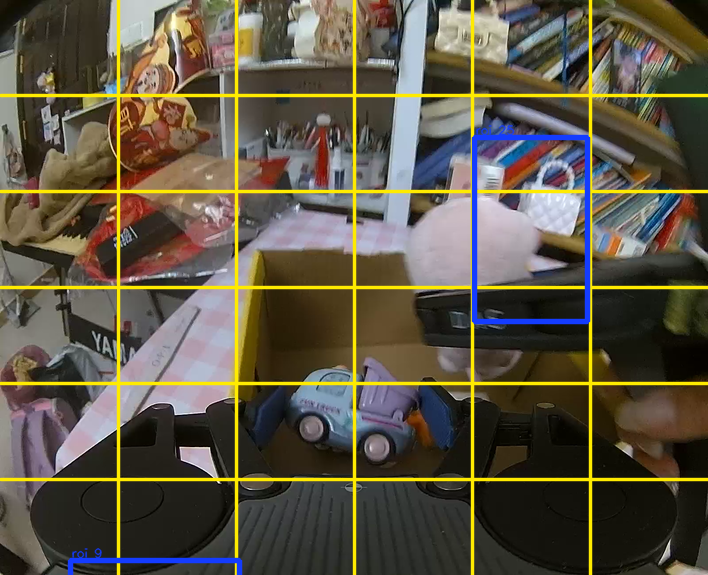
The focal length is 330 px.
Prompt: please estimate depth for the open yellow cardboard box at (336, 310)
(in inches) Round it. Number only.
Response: 13

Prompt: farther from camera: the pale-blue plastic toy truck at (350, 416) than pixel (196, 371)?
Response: no

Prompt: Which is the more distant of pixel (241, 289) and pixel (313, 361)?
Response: pixel (241, 289)

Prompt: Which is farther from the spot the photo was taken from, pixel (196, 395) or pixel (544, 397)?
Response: pixel (196, 395)

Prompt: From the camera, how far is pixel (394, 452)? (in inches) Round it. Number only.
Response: 4

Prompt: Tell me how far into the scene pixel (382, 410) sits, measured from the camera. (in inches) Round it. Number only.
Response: 5

